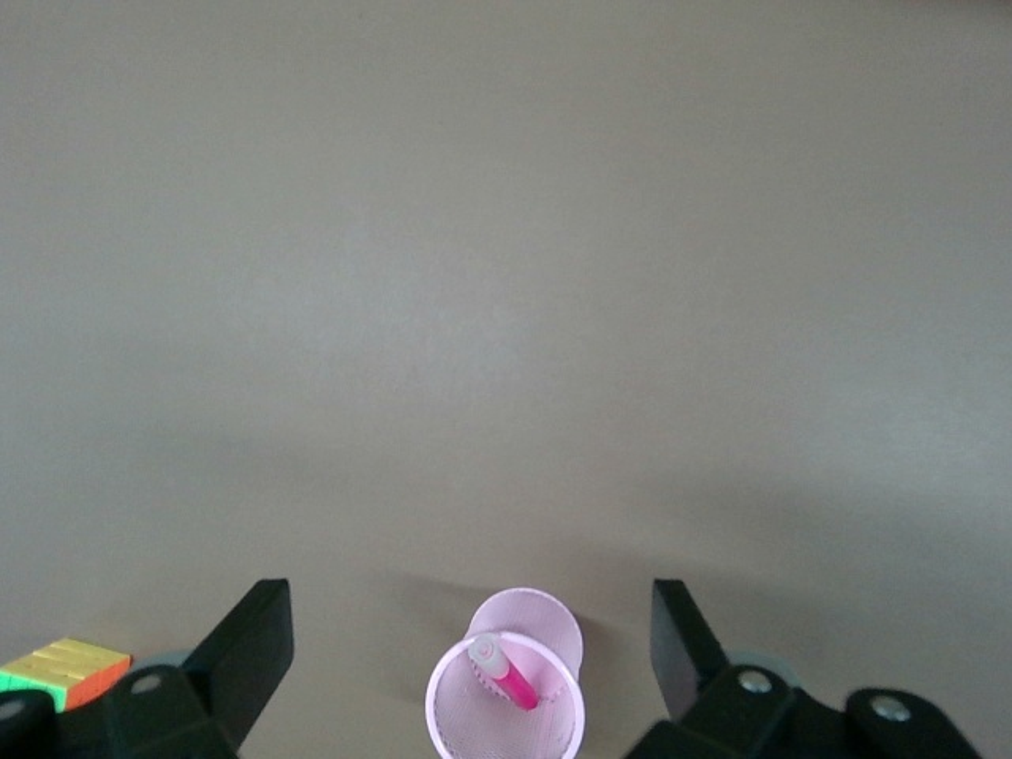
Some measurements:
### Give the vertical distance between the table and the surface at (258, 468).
0.0cm

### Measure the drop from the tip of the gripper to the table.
27.5cm

